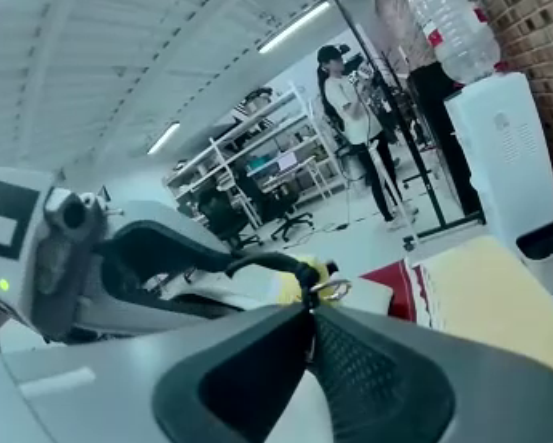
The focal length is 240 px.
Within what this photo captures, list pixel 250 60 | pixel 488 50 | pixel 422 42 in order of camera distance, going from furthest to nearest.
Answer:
pixel 250 60, pixel 422 42, pixel 488 50

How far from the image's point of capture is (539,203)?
0.62m

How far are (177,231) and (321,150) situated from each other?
13.207 ft

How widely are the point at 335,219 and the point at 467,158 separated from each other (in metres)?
2.08

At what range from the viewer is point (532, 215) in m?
0.65

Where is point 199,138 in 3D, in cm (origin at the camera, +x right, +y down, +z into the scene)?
(-160.4, -164.4, 471.9)

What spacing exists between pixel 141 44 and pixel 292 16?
237.4 centimetres

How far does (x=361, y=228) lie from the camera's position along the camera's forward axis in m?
2.28

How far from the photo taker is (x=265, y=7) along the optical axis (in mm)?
2593

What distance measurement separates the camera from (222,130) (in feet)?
14.88

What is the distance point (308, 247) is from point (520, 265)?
2457mm

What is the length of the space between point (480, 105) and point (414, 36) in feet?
6.96

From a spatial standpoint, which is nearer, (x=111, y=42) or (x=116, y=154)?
(x=111, y=42)

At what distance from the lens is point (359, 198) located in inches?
120.64

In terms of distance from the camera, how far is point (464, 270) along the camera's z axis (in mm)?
233

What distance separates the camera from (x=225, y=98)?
4.17 metres

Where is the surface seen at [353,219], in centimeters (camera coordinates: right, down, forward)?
(85.3, -1.6, 260.5)

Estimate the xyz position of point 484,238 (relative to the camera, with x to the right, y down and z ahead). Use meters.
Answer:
(0.267, 0.030, 0.248)

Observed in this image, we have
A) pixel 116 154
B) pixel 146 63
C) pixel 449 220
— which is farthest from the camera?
pixel 116 154

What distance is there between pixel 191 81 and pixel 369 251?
12.802 ft

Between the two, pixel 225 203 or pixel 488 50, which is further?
pixel 225 203

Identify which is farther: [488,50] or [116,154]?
[116,154]

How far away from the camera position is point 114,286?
0.16 metres
